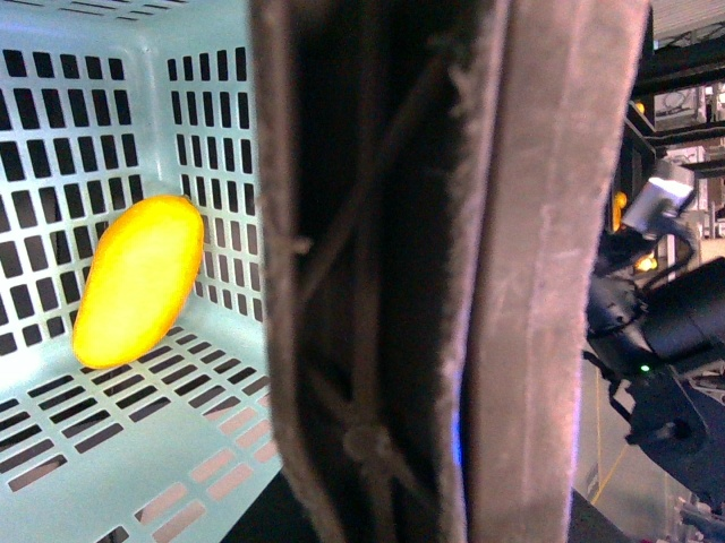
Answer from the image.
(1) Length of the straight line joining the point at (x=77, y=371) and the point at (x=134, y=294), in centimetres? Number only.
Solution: 6.8
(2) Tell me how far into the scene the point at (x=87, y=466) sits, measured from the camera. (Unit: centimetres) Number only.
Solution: 23.1
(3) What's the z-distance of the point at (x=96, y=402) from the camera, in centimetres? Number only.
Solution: 27.2
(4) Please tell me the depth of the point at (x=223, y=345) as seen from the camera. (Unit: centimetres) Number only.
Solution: 32.1
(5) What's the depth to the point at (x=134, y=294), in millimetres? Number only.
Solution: 283
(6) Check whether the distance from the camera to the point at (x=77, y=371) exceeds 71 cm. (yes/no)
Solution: no
